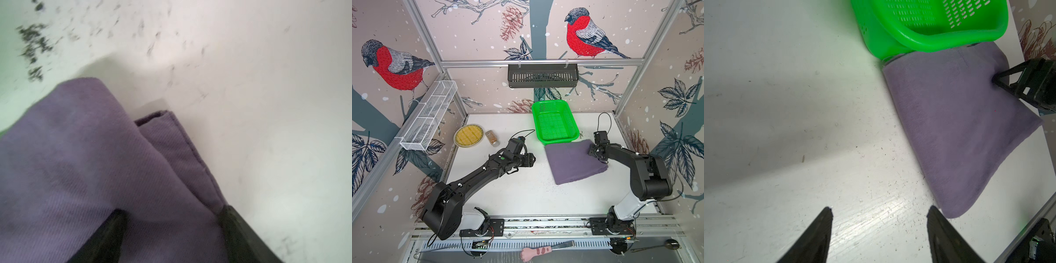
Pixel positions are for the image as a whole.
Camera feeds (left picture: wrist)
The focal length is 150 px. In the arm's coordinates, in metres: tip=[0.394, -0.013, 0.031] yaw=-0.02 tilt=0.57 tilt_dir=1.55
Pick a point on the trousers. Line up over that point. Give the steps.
Trousers: at (67, 170)
Spot straight below the gripper: (175, 202)
Gap right in the image ≈ -0.072 m
Gap up in the image ≈ 0.026 m
Image right, in the arm's axes = (cos(yaw), sin(yaw)) = (cos(-0.02), sin(-0.02)) = (1.000, -0.020)
Image up, in the arm's axes = (-sin(yaw), cos(yaw)) = (0.020, 1.000)
Move = gap right · image right + gap up · image up = -0.072 · (1.000, -0.020) + 0.026 · (0.020, 1.000) = (-0.071, 0.027) m
Goal = tip + move = (0.394, -0.013) + (-0.071, 0.027) = (0.323, 0.014) m
Length of the move = √((-0.071)² + 0.027²) = 0.076 m
Lined up before the move (within 0.02 m)? 0.076 ≥ 0.02, so no
